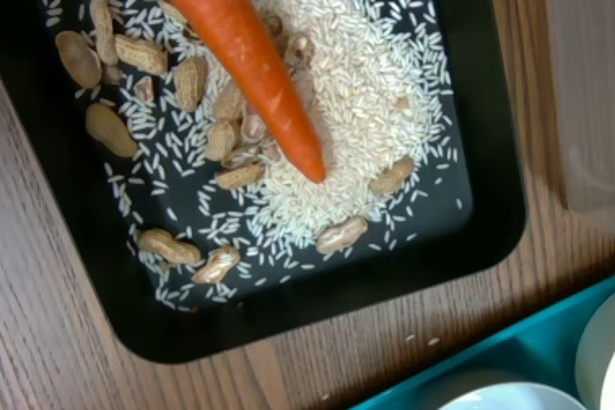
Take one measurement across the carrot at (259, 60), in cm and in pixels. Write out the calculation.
Real size ≈ 2.2 cm
Edge pixels: (233, 81), (277, 47)
Apparent size = √((277 - 233)² + (81 - 47)²) = 56 px
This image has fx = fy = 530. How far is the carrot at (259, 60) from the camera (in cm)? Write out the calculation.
Depth = focal length × real size / apparent size = 530 × 2.2 / 56 = 20.8 cm
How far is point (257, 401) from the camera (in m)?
0.282
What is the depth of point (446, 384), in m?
0.283
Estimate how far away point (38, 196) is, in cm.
23.6
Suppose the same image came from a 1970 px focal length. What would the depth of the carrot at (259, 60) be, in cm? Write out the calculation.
Depth = focal length × real size / apparent size = 1970 × 2.2 / 56 = 77.4 cm
